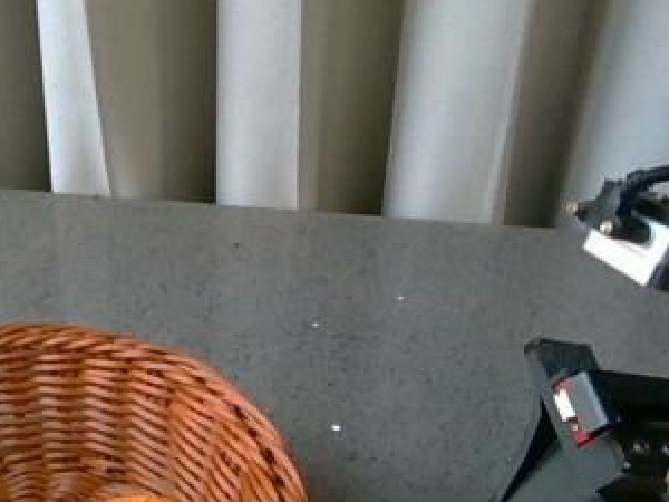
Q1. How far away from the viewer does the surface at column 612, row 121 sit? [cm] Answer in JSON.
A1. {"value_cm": 64.9}

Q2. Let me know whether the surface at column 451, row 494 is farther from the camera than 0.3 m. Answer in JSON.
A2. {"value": true}

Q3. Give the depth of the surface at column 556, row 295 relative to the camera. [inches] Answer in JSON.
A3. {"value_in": 23.7}

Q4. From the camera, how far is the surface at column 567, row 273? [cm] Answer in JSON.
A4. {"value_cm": 62.6}

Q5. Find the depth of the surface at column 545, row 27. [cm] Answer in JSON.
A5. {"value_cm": 61.5}

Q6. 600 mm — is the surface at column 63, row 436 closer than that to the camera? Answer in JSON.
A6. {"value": true}

